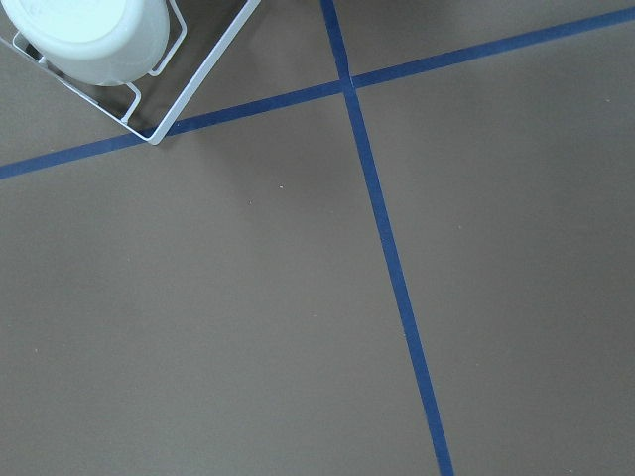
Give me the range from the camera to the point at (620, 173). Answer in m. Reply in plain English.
The distance from the camera to the point at (620, 173) is 0.344 metres.
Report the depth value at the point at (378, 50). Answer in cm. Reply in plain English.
Measured from the camera, the point at (378, 50) is 34.8 centimetres away.
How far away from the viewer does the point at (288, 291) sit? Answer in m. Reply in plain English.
The camera sees the point at (288, 291) at a depth of 0.345 metres.
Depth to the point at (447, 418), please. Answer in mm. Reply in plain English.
The distance between the lens and the point at (447, 418) is 342 millimetres.
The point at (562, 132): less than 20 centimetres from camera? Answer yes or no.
no
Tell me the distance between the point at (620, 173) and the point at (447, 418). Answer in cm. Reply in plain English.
distance from the point at (620, 173) to the point at (447, 418) is roughly 22.4 centimetres
